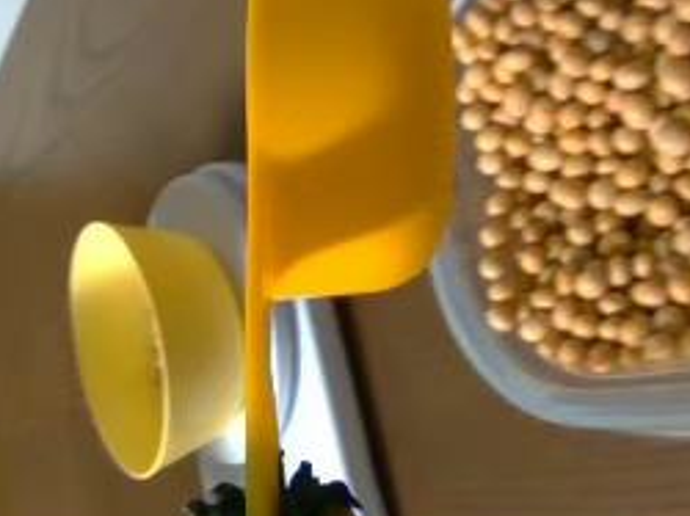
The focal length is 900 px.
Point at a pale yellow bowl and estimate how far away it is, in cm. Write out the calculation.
Pixel: (150, 291)
Endpoints: (148, 231), (167, 464)
Span in the image = sqrt((167 - 148)^2 + (464 - 231)^2) = 234 px
Physical span: about 10.1 cm
Distance = focal length * physical span / span in the image = 900 * 10.1 / 234 = 38.8 cm
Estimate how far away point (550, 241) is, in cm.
20.5
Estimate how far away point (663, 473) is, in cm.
25.7
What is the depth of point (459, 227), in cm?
22.0
